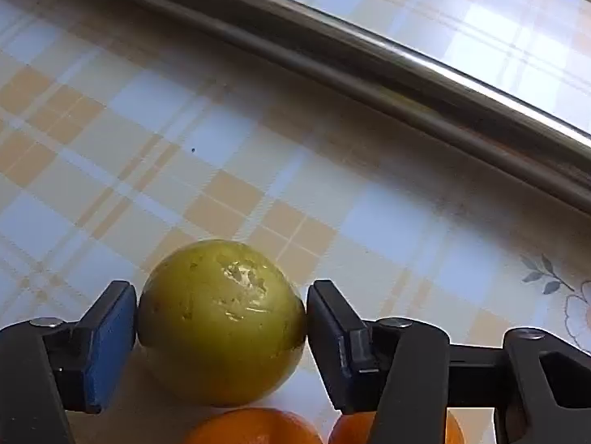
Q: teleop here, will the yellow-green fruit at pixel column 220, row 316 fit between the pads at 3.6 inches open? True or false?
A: True.
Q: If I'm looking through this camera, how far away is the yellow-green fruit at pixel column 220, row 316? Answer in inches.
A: Looks like 5.1 inches.
